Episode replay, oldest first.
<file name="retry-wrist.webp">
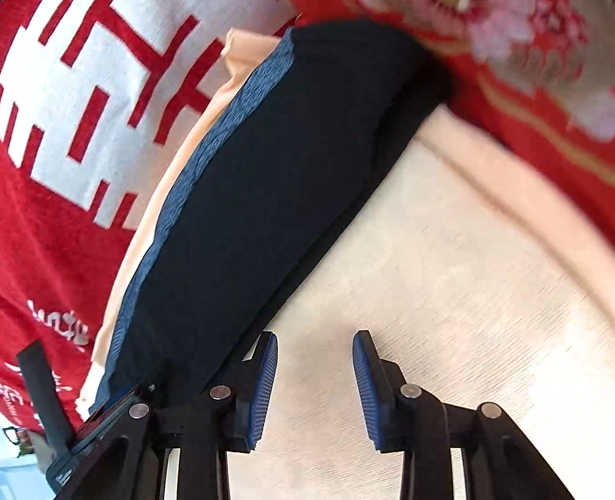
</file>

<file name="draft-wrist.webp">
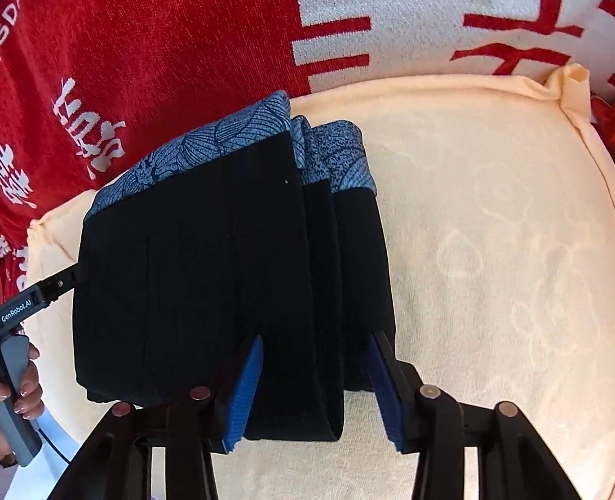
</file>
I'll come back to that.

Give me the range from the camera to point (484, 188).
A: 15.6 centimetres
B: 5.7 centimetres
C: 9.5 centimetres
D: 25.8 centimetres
A

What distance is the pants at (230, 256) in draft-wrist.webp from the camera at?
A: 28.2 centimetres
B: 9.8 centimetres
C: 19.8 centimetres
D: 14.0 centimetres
D

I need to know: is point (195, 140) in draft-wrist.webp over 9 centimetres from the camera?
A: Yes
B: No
A

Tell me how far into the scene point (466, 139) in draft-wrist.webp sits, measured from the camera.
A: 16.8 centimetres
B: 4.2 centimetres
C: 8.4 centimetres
A

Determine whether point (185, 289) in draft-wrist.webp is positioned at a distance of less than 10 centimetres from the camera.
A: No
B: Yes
A

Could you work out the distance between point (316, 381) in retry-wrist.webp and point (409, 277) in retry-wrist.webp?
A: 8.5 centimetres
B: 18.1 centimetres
A

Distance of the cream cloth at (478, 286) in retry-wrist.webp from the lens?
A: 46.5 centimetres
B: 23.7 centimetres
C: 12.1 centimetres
C

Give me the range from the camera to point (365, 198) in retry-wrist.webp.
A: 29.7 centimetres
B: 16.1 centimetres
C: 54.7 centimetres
B

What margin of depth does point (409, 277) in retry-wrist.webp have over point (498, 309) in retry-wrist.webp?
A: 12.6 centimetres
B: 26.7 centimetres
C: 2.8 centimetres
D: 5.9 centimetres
C

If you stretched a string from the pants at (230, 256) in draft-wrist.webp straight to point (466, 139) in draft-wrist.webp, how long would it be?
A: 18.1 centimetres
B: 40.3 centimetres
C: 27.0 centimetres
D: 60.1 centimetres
A

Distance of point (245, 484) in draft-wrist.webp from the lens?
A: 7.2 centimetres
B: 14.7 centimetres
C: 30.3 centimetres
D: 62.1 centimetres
B

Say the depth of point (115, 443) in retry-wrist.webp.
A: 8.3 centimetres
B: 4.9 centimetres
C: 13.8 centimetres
B

